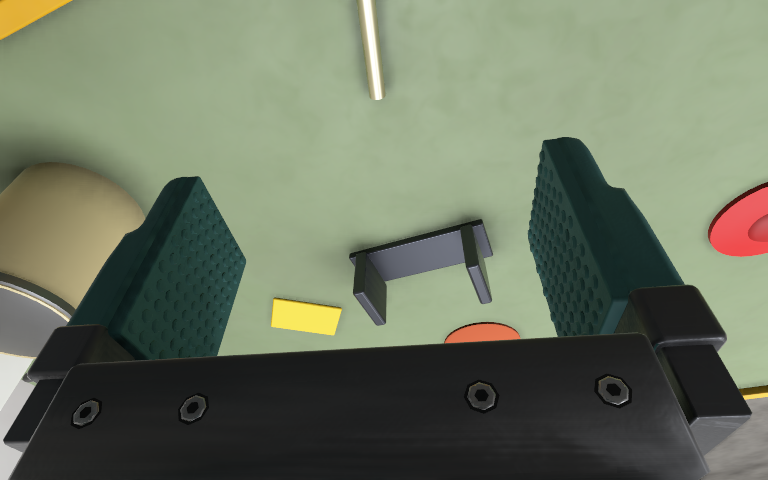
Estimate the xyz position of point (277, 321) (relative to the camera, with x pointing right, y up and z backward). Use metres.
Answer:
(-0.133, -0.102, -0.534)

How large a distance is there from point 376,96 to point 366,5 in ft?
0.198

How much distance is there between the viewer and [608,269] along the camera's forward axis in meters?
0.081

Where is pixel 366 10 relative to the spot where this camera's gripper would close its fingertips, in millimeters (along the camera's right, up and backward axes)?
(-8, 133, -135)

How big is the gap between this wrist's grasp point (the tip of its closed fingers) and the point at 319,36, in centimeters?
20.7

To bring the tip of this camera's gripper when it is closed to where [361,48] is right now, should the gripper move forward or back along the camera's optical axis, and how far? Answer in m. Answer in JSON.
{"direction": "forward", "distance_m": 0.163}

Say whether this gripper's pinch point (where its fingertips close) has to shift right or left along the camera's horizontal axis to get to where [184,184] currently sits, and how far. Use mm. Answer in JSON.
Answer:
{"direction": "left", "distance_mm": 53}

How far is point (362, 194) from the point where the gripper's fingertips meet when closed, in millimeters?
260

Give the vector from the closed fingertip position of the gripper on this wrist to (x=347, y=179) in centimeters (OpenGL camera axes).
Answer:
(-2.9, 4.4, -24.5)

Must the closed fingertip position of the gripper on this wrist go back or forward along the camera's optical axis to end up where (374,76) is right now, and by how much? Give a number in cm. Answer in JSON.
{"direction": "forward", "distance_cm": 16.5}

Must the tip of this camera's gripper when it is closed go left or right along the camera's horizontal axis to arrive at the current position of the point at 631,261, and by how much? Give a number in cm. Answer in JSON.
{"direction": "right", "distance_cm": 5.0}

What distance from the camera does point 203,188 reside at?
0.124 m

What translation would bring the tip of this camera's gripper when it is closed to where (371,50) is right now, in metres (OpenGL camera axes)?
(-0.005, 0.116, -0.153)

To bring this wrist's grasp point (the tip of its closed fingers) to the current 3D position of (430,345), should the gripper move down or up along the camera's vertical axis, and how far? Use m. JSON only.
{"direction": "down", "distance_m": 0.026}

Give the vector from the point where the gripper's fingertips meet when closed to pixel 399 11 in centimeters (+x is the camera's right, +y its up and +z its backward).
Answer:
(1.3, 13.8, -14.6)

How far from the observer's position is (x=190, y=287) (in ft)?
0.371

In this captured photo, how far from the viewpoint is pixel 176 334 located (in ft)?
0.346

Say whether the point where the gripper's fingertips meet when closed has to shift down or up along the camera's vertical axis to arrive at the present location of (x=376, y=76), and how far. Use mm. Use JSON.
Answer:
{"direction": "up", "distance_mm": 104}
